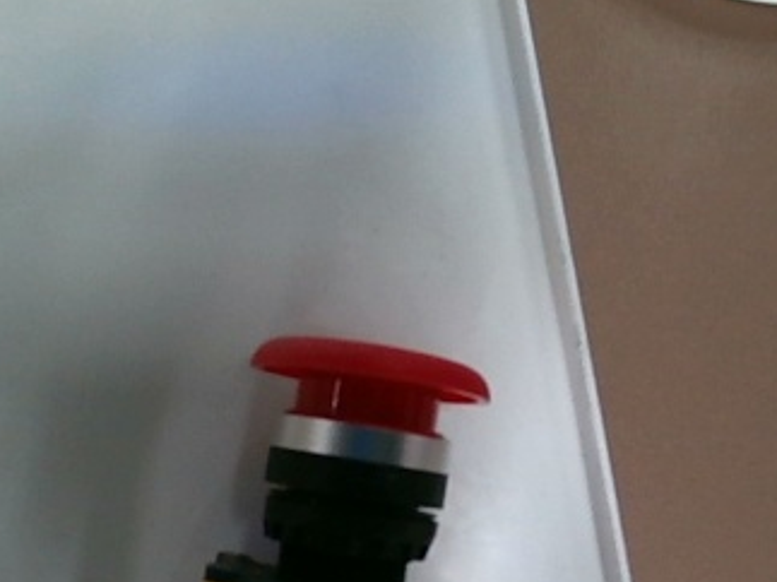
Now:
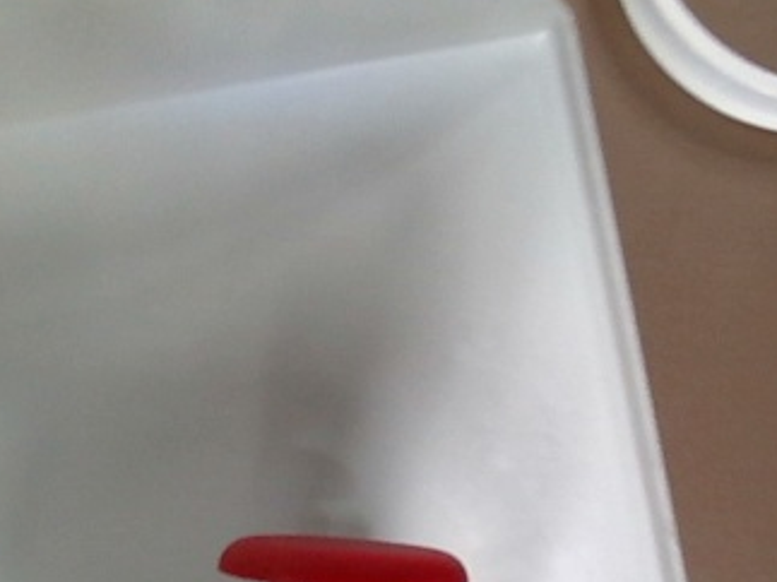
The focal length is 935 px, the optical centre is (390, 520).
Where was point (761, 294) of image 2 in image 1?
[721, 178]
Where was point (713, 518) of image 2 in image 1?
[663, 426]
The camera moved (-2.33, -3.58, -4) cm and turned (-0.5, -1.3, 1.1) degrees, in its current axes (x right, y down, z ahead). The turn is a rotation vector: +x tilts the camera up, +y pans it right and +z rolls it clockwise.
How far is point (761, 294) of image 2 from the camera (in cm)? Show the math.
Same point in image 1: (721, 178)
Lens distortion: small
With the camera's turn undone = (721, 178) rotated by (0.5, 1.3, -1.1) degrees = (739, 159)
Parallax in y = 159 - 294 = -135 px
Pixels from centre = 159 - 520 = -361 px
Depth = (focal length * move down - pixels from centre * move ahead) / parallax = (935 * (-3.58) - (-361) * (-4)) / (-135) = (-3347.3 - 1444) / (-135) = -4791.3 / (-135) = 35.5 cm
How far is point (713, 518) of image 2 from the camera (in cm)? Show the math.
Same point in image 1: (663, 426)
Lens distortion: small
With the camera's turn undone = (663, 426) rotated by (0.5, 1.3, -1.1) degrees = (684, 412)
Parallax in y = 412 - 518 = -106 px
Pixels from centre = 412 - 520 = -108 px
Depth = (focal length * move down - pixels from centre * move ahead) / parallax = (935 * (-3.58) - (-108) * (-4)) / (-106) = (-3347.3 - 432) / (-106) = -3779.3 / (-106) = 35.7 cm
